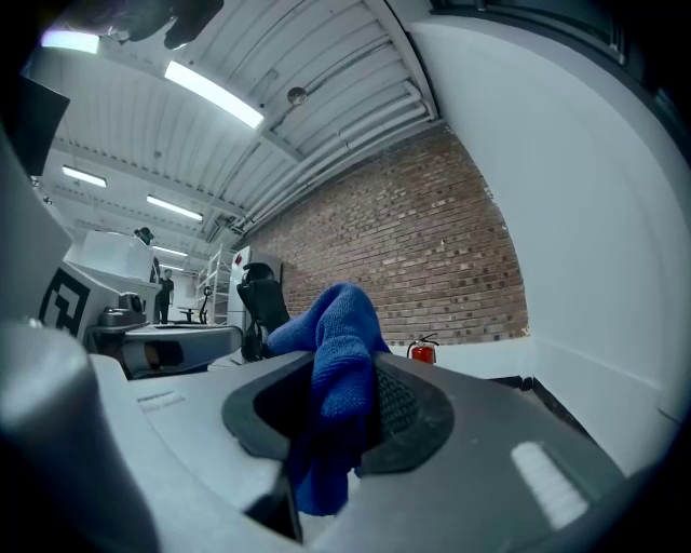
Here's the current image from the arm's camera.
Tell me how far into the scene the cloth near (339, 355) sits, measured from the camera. 0.08 meters
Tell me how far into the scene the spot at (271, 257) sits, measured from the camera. 2.19 meters
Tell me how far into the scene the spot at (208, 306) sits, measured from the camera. 2.67 meters
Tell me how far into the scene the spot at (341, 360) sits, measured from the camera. 0.08 meters
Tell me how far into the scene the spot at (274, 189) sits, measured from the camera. 2.17 meters
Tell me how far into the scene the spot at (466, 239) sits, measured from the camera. 1.01 meters
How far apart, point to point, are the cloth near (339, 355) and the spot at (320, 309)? 0.04 meters
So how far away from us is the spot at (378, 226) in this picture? 1.47 meters
